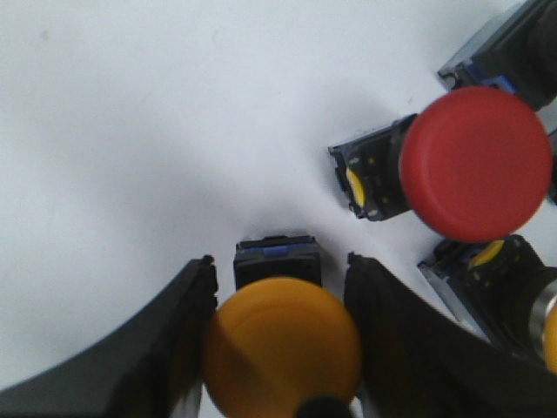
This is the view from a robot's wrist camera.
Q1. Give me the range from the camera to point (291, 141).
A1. Around 17.5 centimetres.

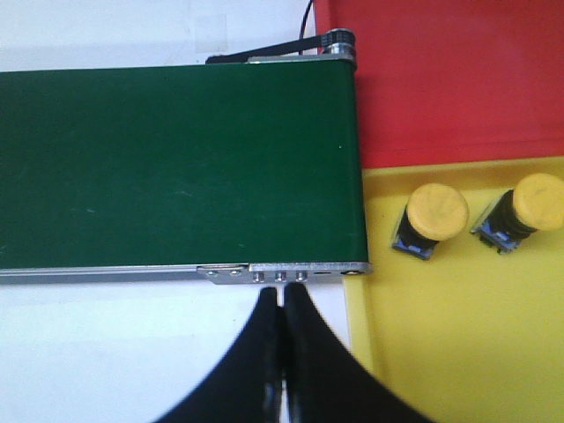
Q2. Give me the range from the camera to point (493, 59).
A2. Around 39.5 centimetres.

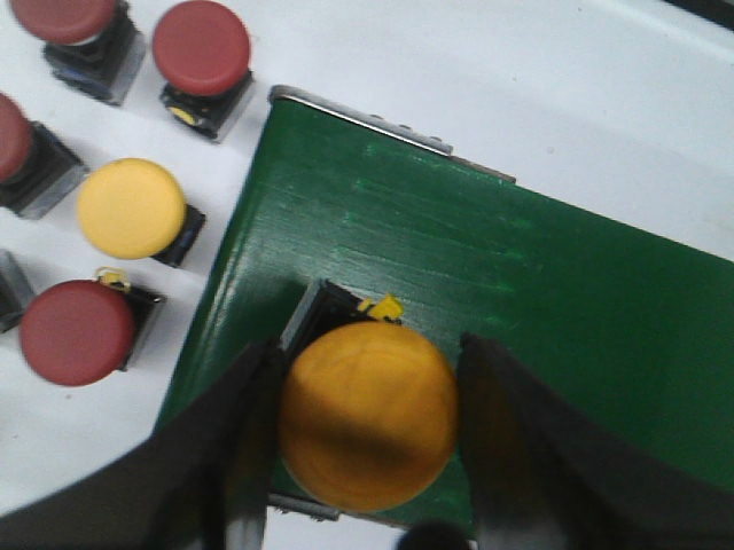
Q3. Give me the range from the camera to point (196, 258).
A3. Around 28.7 centimetres.

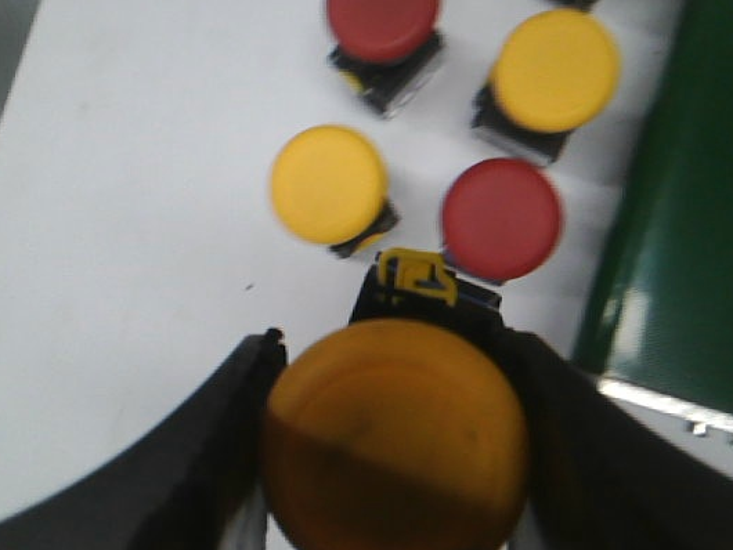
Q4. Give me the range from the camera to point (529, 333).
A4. Around 12.1 centimetres.

